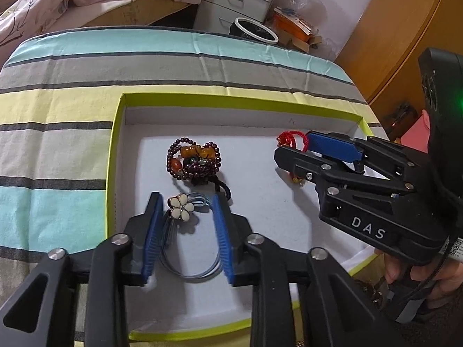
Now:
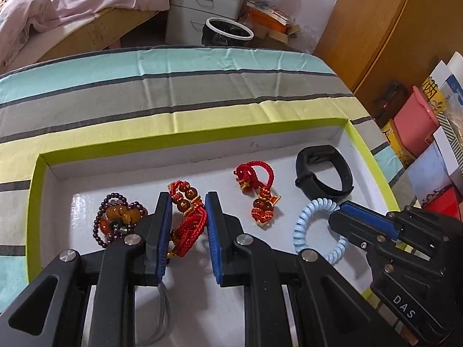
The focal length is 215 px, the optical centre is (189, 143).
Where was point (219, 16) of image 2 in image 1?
[247, 17]
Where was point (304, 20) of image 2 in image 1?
[327, 32]
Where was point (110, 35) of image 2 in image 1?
[143, 19]
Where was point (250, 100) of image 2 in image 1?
[285, 89]
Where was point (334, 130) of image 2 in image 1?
[351, 125]
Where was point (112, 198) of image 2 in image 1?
[181, 142]
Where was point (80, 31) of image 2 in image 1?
[116, 11]
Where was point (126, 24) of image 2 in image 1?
[159, 12]
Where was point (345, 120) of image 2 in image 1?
[360, 117]
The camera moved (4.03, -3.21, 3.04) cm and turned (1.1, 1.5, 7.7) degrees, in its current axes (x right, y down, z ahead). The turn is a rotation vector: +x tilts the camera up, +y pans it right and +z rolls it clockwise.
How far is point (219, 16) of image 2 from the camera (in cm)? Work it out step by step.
In image 1: (247, 17)
Lens distortion: too large to triangulate
Estimated depth: about 100.9 cm
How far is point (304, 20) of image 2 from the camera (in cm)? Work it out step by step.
In image 1: (327, 32)
Lens distortion: too large to triangulate
Estimated depth: about 118.1 cm
